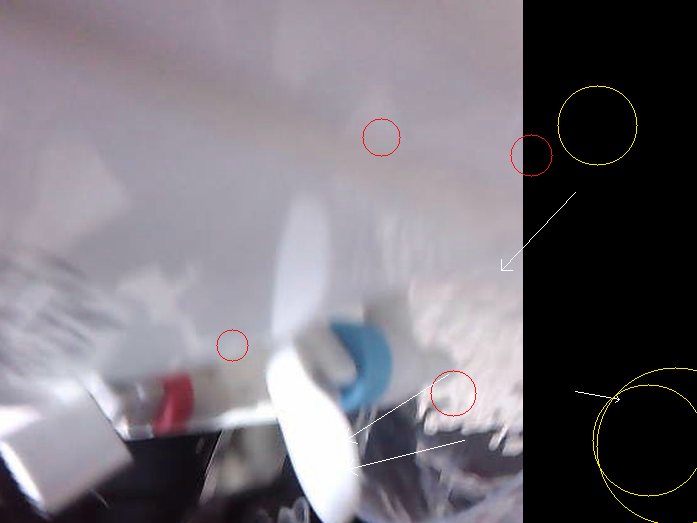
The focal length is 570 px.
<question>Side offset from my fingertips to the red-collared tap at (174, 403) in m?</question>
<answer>Left: 0.050 m</answer>
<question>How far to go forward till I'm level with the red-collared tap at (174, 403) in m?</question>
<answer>Approx. 0.102 m</answer>
